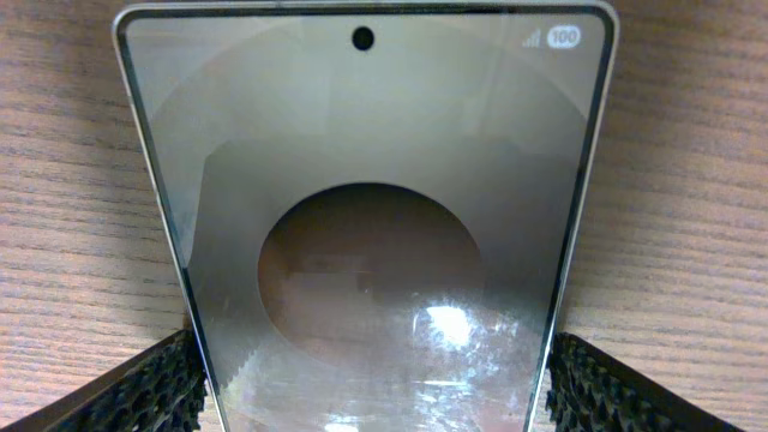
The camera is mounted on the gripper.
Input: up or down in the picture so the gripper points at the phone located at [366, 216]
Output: Up, in its own frame.
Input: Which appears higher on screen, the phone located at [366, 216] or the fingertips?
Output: In the image, the phone located at [366, 216] appears higher than the fingertips.
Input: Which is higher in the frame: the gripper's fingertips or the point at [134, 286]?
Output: The point at [134, 286] is higher in the frame.
